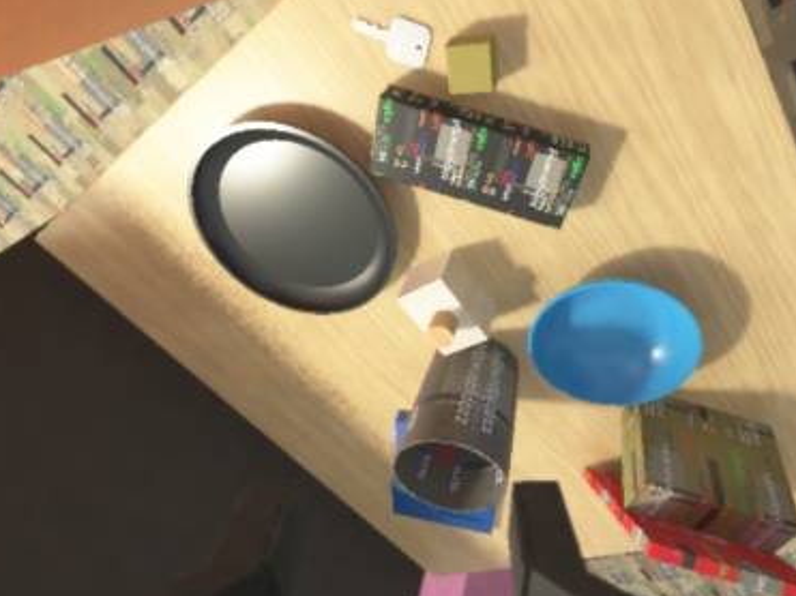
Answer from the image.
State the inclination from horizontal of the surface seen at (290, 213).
0°
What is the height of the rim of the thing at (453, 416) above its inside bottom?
5 inches
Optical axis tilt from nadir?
42°
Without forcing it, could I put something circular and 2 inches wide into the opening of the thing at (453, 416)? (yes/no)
yes
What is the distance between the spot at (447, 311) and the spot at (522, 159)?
6 inches
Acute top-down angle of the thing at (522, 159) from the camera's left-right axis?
9°
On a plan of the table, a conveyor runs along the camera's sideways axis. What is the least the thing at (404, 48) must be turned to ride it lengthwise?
13°
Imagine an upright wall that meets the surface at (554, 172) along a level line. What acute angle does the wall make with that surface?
90°
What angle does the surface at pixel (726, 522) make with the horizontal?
0°
